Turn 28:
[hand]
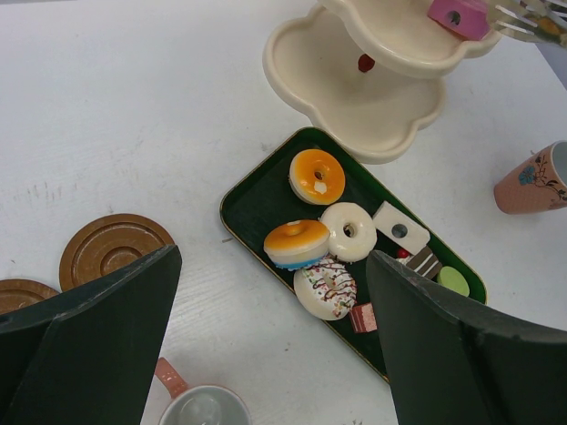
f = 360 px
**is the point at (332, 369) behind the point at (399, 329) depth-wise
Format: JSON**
{"estimate": true}

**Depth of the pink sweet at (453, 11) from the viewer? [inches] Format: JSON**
{"estimate_in": 15.4}

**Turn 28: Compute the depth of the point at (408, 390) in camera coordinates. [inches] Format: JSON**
{"estimate_in": 3.9}

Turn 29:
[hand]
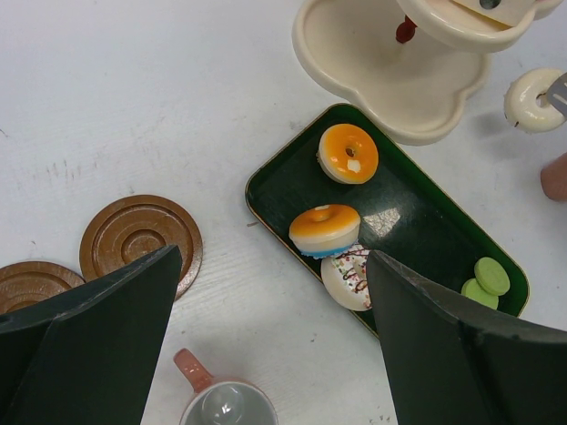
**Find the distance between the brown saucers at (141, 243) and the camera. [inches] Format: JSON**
{"estimate_in": 13.3}

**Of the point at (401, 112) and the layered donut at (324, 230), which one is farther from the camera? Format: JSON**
{"estimate": "point at (401, 112)"}

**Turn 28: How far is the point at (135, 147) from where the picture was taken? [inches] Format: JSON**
{"estimate_in": 15.7}

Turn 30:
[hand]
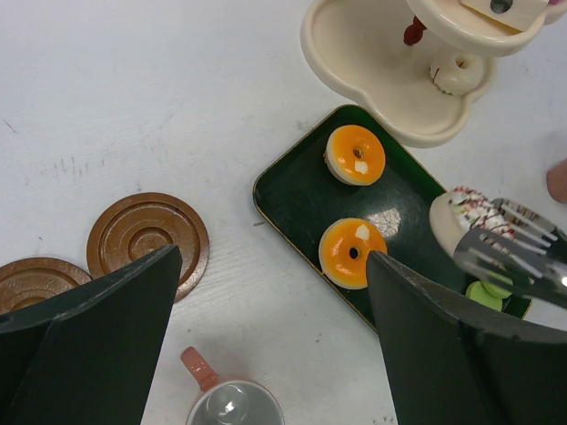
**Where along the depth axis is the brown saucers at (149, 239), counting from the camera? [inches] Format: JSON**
{"estimate_in": 13.4}

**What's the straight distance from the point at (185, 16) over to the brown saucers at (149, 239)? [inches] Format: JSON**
{"estimate_in": 10.4}

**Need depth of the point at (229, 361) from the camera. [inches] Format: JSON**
{"estimate_in": 12.9}

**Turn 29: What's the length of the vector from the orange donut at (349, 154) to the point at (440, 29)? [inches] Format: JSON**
{"estimate_in": 5.6}

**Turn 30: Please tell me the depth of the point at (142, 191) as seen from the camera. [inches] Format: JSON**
{"estimate_in": 13.8}

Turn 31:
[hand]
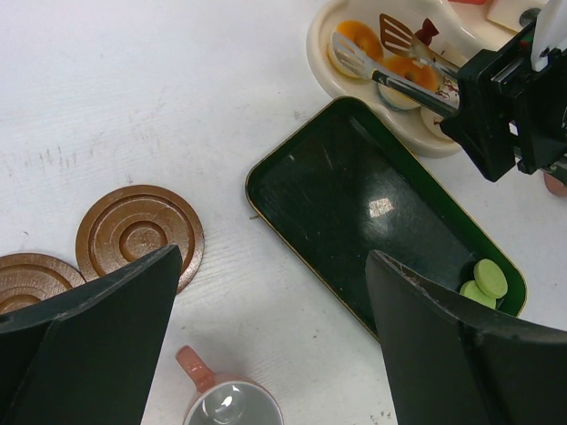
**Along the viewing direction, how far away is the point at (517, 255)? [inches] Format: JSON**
{"estimate_in": 17.3}

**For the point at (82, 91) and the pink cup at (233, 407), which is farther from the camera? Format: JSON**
{"estimate": "point at (82, 91)"}

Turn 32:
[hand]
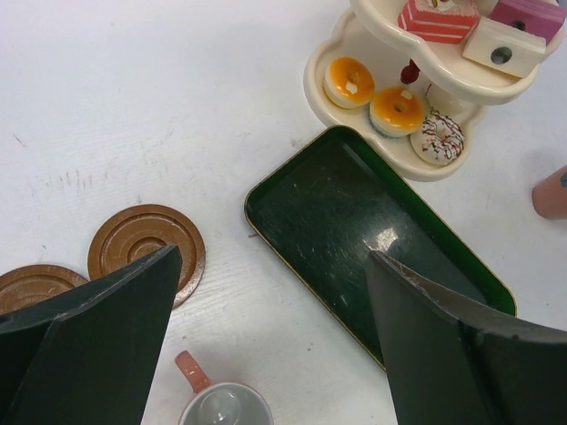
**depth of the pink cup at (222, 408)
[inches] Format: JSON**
{"estimate_in": 12.1}

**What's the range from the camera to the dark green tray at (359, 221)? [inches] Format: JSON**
{"estimate_in": 16.6}

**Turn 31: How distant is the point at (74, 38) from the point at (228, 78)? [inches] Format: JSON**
{"estimate_in": 6.1}

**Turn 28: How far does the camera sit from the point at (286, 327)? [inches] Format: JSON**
{"estimate_in": 14.9}

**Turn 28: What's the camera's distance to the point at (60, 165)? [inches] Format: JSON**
{"estimate_in": 14.6}

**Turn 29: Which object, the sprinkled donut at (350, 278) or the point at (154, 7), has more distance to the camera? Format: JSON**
{"estimate": "point at (154, 7)"}

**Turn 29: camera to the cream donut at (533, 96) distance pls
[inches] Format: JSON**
{"estimate_in": 15.3}

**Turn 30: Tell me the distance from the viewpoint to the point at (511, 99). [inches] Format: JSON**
{"estimate_in": 19.9}

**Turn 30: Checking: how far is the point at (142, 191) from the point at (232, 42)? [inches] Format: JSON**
{"estimate_in": 8.2}

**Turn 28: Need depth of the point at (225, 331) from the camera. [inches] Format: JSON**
{"estimate_in": 14.2}

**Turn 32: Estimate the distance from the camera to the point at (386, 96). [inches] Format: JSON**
{"estimate_in": 18.0}

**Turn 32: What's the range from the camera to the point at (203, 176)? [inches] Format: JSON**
{"estimate_in": 15.5}

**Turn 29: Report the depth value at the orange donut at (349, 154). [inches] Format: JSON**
{"estimate_in": 15.3}

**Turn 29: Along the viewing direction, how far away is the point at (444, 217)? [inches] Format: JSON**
{"estimate_in": 16.7}

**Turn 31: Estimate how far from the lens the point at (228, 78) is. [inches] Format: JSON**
{"estimate_in": 15.3}

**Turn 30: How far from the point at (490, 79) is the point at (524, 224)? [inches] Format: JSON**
{"estimate_in": 12.6}

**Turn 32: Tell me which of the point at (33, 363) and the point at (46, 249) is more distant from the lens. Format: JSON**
{"estimate": "point at (46, 249)"}

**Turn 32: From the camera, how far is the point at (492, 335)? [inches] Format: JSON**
{"estimate_in": 2.5}

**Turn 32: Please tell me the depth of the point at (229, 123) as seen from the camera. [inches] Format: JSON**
{"estimate_in": 16.6}

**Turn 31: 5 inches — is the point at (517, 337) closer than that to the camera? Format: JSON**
{"estimate": true}

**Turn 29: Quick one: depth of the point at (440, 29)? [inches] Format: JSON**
{"estimate_in": 12.2}

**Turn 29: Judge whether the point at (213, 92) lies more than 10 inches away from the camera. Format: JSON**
{"estimate": true}

